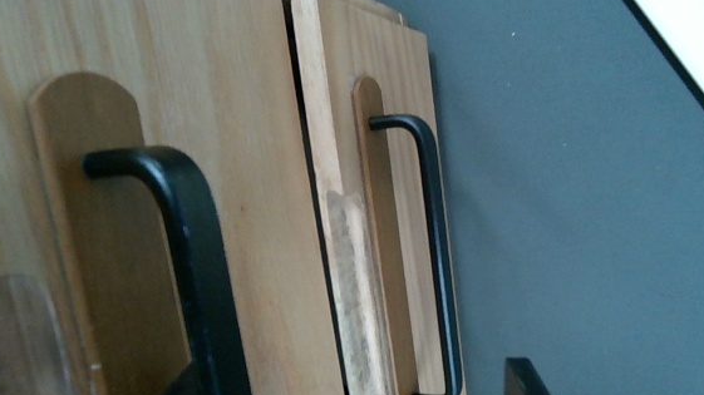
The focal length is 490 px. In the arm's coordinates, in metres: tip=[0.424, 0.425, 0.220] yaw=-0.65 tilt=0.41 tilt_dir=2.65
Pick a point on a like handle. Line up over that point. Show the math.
Like handle: at (434, 263)
Spot straight below the gripper: (501, 213)
Error right in the picture ≈ -0.009 m
Error up in the picture ≈ -0.001 m
Picture right, in the arm's axes = (cos(yaw), sin(yaw)) = (cos(-0.65), sin(-0.65)) = (0.796, -0.605)
Picture up, in the arm's axes = (-sin(yaw), cos(yaw)) = (0.605, 0.796)
Move = error right × picture right + error up × picture up = -0.009 × (0.796, -0.605) + (-0.001) × (0.605, 0.796) = (-0.008, 0.005) m
New position = tip + move = (0.424, 0.425) + (-0.008, 0.005) = (0.416, 0.430) m
Distance to move = √((-0.008)² + 0.005²) = 0.009 m
Lined up before moving (within 0.02 m)? 0.009 < 0.02, so yes
